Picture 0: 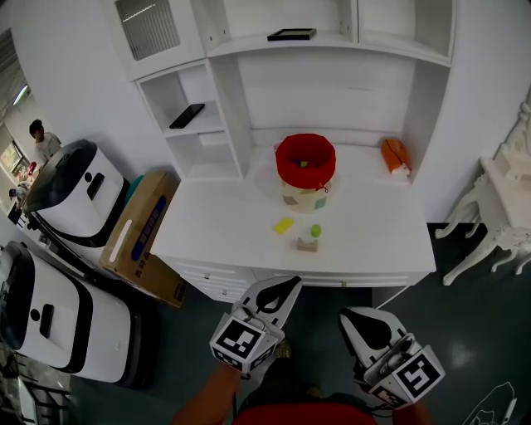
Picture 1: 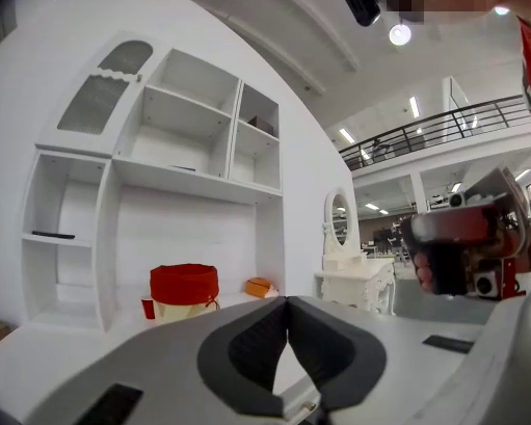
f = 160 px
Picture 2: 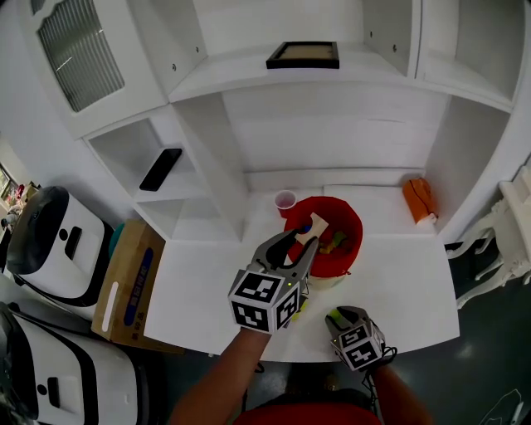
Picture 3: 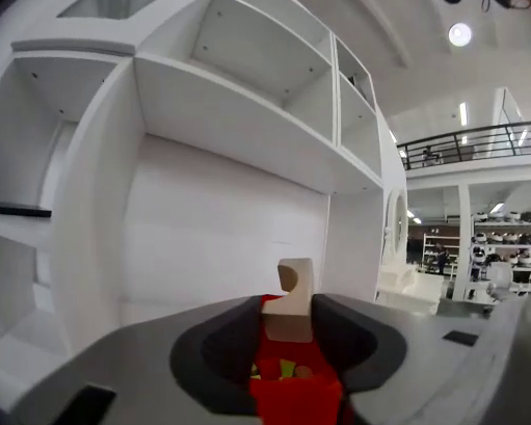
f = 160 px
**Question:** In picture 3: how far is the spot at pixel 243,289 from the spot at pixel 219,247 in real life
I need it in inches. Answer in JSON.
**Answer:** {"answer_in": 5.3}

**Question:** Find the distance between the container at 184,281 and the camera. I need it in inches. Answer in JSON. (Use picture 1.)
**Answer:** {"answer_in": 11.6}

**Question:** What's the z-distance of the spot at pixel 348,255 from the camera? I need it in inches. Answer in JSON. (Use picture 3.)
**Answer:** {"answer_in": 19.7}

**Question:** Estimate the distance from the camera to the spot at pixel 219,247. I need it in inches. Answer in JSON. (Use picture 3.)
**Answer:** {"answer_in": 14.9}

